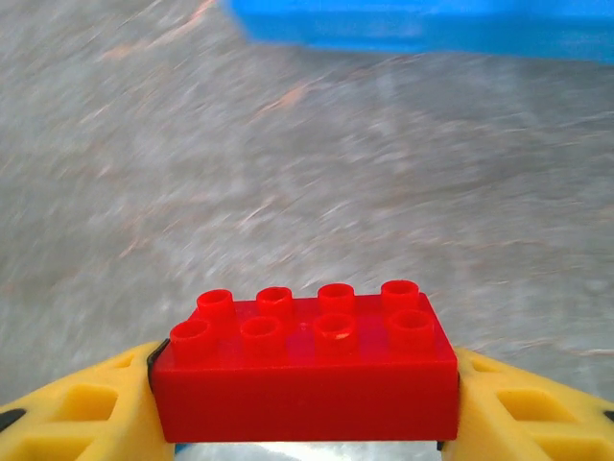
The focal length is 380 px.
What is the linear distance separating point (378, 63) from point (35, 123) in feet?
0.963

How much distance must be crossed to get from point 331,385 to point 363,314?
0.021 meters

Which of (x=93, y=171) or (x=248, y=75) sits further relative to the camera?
(x=93, y=171)

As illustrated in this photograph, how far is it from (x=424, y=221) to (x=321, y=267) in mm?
65

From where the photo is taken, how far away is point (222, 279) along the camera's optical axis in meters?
0.244

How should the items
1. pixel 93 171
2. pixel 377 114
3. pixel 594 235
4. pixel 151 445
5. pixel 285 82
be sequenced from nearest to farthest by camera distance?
pixel 151 445 → pixel 594 235 → pixel 377 114 → pixel 285 82 → pixel 93 171

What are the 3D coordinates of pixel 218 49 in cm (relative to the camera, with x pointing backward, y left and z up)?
(-27.7, 6.9, 13.2)

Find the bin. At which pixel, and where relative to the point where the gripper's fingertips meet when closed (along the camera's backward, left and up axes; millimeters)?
[432,24], offset (-90, -59, 135)

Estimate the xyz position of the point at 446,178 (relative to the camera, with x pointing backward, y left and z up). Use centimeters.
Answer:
(-21.4, -7.7, 2.8)

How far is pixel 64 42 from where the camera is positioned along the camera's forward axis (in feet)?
1.074

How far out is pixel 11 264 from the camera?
0.300 meters

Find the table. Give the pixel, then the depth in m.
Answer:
(287, 172), 0.243 m

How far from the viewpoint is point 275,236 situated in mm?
238

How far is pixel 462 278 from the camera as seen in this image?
0.663 feet

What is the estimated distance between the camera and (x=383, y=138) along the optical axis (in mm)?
228

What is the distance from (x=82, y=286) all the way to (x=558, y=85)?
336 mm

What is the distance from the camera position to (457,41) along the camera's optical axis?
0.193 meters

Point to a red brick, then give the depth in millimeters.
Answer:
[305,371], 70 millimeters

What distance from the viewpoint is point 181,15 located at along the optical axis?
0.293m

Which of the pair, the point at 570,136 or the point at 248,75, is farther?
the point at 248,75
